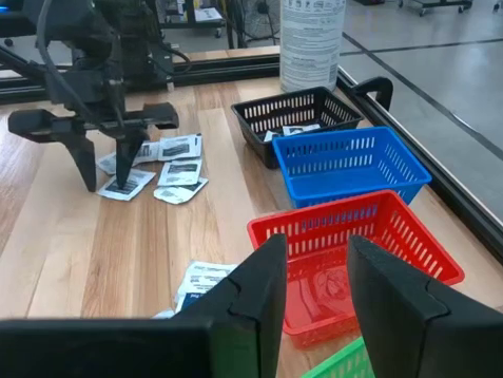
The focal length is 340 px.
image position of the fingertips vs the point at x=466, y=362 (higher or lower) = Higher.
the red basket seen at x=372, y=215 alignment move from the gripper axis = Right: 3.1 in / down: 3.7 in.
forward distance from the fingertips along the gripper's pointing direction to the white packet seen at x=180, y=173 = 12.9 in.
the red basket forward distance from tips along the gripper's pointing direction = 8.7 in.
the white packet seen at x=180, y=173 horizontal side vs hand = Left.
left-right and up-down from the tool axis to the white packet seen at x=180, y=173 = Left: 5.8 in / down: 3.3 in.
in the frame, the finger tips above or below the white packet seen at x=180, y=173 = Below.
